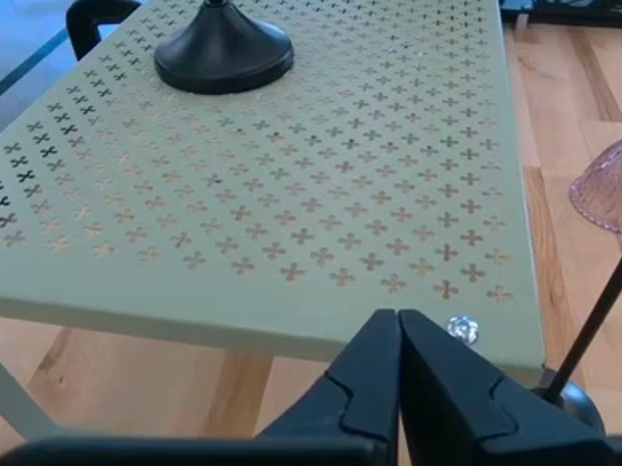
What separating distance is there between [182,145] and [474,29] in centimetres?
18.5

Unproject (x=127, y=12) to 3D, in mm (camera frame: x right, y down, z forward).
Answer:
(-204, -248, 606)

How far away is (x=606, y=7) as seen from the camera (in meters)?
0.652

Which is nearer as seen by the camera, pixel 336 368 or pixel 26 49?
pixel 336 368

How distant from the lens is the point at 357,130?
0.750ft

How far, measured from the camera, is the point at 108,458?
3.6 centimetres

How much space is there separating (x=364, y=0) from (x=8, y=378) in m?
0.285

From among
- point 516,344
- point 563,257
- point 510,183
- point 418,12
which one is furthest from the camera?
point 563,257

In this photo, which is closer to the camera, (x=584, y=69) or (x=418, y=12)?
(x=418, y=12)

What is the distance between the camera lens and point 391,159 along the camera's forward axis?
0.214 metres

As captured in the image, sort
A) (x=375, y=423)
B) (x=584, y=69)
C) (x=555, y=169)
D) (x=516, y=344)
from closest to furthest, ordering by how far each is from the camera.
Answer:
(x=375, y=423) < (x=516, y=344) < (x=555, y=169) < (x=584, y=69)

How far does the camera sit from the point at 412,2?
1.076 feet

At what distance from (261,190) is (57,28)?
3.461m

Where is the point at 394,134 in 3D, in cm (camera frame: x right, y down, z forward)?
(3.7, -4.3, 22.7)

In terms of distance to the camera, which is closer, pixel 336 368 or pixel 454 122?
pixel 336 368

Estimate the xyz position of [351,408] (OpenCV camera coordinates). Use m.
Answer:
(0.005, 0.022, 0.064)

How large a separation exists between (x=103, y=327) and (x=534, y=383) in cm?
13.4

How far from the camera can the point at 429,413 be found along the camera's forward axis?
0.250ft

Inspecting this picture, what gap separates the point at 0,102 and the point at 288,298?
2.802 metres

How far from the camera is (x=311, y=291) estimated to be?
16.7cm

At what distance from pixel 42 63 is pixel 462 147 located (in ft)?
10.054

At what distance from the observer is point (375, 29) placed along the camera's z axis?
299 millimetres

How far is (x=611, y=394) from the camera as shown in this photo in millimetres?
281
